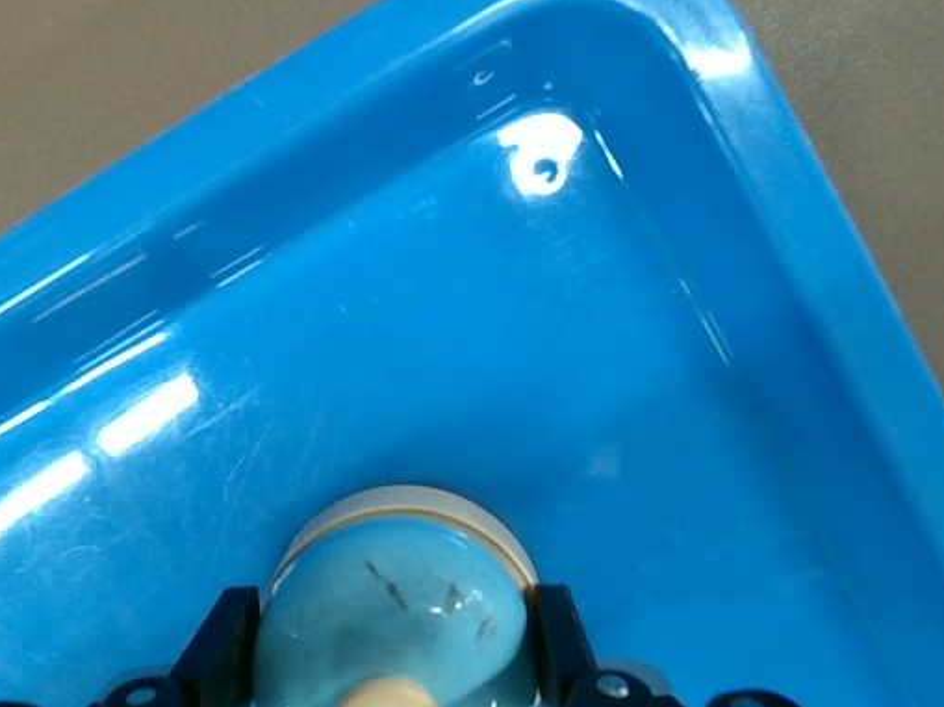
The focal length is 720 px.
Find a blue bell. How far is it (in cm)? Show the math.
Pixel: (382, 644)
Endpoints: (256, 641), (535, 641)
Apparent size = 535 - 256 = 279 px
Real size ~ 5.3 cm
Depth = focal length * real size / apparent size = 720 * 5.3 / 279 = 13.7 cm
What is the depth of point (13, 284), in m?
0.130
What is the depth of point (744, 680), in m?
0.167
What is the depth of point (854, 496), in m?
0.148
